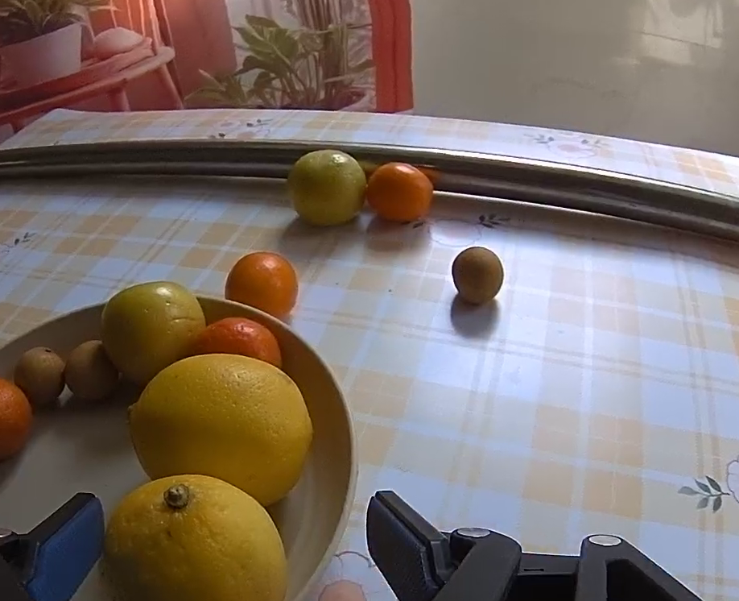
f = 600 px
**Question:** The spot at 327,61 is it farther from camera than the spot at 45,372?
A) Yes
B) No
**Answer:** A)

**Question:** At what distance from the camera does the spot at 388,270 appear?
A) 16.5 centimetres
B) 67.7 centimetres
C) 33.4 centimetres
**Answer:** C)

**Question:** What depth does the camera see the spot at 136,171 at?
A) 26.2 centimetres
B) 127.0 centimetres
C) 75.0 centimetres
D) 44.3 centimetres
**Answer:** D)

**Question:** The spot at 611,483 vs the spot at 276,48: is the first one nearer the camera?
A) Yes
B) No
**Answer:** A)

**Question:** Estimate how far the spot at 93,345 lies from the spot at 388,270 in the physical scene.
A) 30.0 centimetres
B) 16.2 centimetres
**Answer:** B)

**Question:** Distance of the spot at 611,483 relative to the spot at 136,171?
A) 60.5 centimetres
B) 26.3 centimetres
C) 39.9 centimetres
**Answer:** C)

